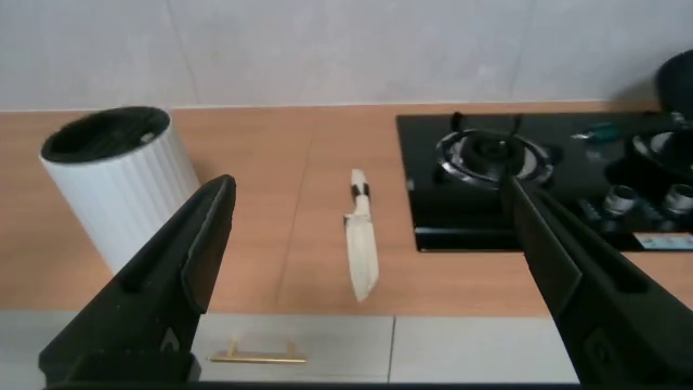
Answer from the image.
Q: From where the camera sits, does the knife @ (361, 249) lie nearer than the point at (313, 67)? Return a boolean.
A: true
